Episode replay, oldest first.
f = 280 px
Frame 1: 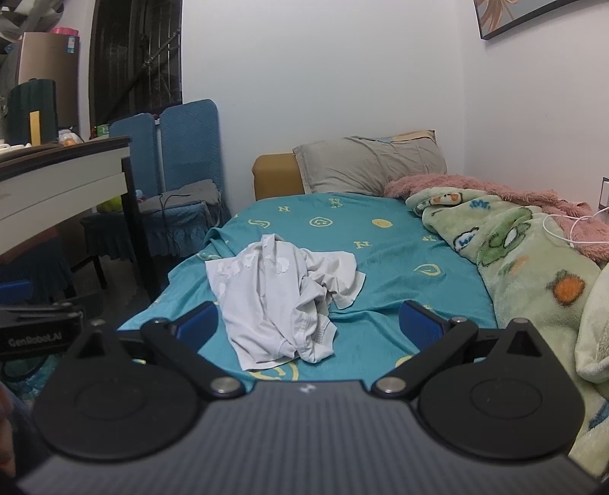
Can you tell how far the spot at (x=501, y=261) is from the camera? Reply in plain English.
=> Estimated at 49.7 cm.
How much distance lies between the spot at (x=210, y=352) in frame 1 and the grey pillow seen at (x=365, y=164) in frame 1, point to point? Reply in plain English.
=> About 105.4 cm apart.
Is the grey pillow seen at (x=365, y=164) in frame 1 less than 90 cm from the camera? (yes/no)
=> No
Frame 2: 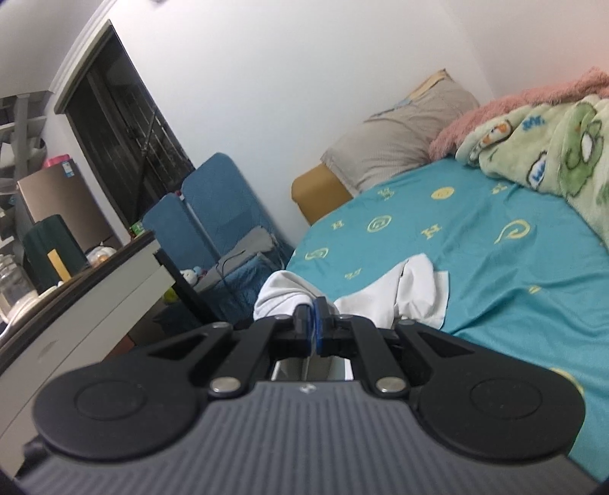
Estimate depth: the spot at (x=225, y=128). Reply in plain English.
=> That's 139.3 cm.
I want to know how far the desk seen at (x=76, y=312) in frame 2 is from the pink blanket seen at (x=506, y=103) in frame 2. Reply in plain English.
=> About 131.6 cm, straight-line.
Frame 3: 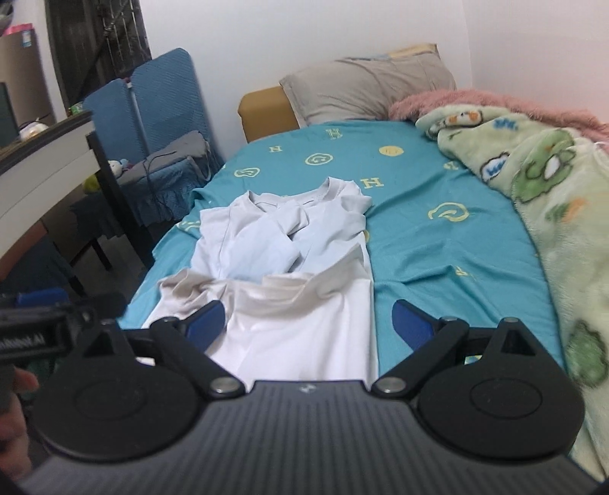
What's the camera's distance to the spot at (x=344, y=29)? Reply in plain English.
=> About 102.9 cm.
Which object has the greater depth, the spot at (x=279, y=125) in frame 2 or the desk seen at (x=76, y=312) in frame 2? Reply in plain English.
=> The spot at (x=279, y=125) in frame 2 is the more distant one.
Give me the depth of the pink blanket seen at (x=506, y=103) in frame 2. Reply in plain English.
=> 60.9 cm, roughly.
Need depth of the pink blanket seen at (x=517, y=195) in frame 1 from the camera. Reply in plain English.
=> 63.0 cm or so.
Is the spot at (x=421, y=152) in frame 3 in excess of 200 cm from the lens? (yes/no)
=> No
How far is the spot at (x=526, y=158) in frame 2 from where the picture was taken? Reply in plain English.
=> The spot at (x=526, y=158) in frame 2 sits about 46.8 cm away.
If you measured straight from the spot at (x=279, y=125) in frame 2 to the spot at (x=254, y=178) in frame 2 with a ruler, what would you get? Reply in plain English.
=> I'd say 31.9 cm.
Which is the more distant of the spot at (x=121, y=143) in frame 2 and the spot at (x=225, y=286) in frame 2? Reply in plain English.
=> The spot at (x=121, y=143) in frame 2.
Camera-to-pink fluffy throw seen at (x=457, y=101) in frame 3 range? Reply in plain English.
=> It's 67.4 cm away.
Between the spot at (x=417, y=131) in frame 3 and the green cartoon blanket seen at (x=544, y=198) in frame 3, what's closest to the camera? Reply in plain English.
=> The green cartoon blanket seen at (x=544, y=198) in frame 3 sits closer.
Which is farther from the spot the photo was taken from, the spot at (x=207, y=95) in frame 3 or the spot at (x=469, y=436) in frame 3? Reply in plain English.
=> The spot at (x=207, y=95) in frame 3 is further away.
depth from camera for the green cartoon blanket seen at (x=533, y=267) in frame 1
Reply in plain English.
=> About 34.4 cm from the camera.
